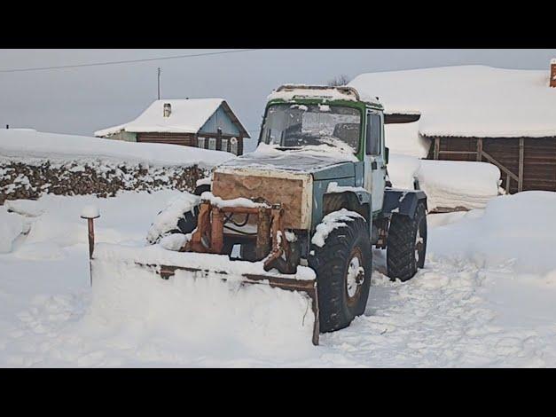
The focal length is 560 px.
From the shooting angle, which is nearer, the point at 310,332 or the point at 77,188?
the point at 310,332

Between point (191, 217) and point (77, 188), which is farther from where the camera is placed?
point (77, 188)

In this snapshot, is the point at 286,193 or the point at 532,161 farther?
the point at 532,161

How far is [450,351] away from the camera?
16.0 ft

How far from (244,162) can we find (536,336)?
3.25 meters

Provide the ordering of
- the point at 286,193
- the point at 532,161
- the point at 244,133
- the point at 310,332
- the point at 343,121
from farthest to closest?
the point at 244,133 → the point at 532,161 → the point at 343,121 → the point at 286,193 → the point at 310,332

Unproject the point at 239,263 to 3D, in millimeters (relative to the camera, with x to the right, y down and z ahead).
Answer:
(-324, 464, 4757)

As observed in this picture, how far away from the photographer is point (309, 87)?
6618mm

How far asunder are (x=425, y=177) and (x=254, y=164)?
34.0 ft

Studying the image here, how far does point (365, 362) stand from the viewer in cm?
447

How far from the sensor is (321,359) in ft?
14.3

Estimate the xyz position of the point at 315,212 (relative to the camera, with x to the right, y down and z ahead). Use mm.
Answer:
(365, 39, 5481)

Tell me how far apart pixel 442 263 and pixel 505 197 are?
3.79m

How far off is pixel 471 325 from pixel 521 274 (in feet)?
7.96

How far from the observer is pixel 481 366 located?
446cm

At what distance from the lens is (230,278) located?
475 centimetres

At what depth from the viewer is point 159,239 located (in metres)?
5.81

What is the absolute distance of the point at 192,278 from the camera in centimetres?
483

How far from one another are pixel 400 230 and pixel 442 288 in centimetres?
93

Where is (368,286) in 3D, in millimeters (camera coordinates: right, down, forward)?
(937, 804, 5799)

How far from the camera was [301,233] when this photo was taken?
5493 mm

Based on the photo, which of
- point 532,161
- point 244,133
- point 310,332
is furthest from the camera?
point 244,133

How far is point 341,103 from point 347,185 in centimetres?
103
